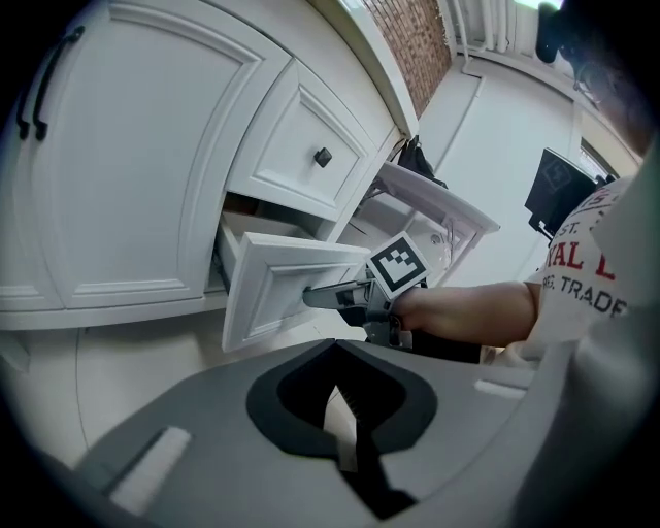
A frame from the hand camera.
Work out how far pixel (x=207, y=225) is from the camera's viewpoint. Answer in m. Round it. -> 0.21 m
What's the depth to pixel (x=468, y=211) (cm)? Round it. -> 48 cm
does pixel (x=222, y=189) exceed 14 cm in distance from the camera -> Yes
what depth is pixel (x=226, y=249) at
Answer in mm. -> 239 mm
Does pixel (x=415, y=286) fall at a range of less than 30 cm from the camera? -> Yes
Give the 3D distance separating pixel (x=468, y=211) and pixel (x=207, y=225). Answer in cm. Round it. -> 80 cm
